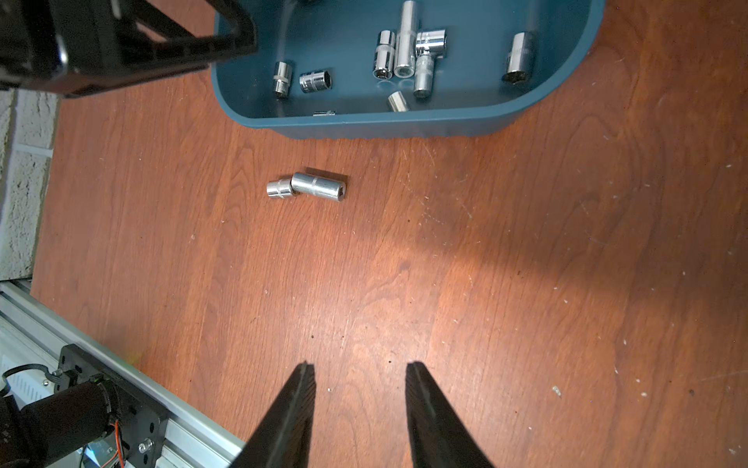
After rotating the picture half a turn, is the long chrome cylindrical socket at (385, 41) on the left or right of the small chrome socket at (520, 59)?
Right
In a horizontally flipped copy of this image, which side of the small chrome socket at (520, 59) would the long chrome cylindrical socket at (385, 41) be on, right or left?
Right
